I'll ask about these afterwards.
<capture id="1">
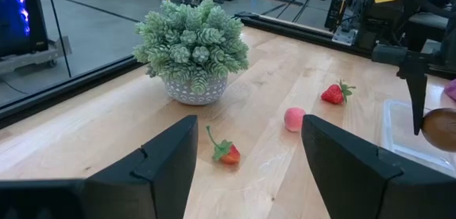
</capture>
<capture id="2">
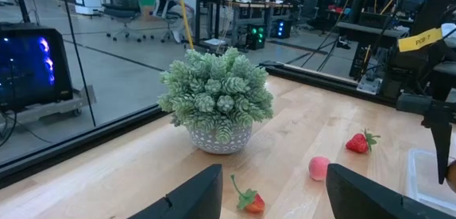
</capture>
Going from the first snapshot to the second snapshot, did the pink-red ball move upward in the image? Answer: no
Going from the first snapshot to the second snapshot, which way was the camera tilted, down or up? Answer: up
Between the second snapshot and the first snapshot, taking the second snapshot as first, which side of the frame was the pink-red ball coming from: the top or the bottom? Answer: the bottom
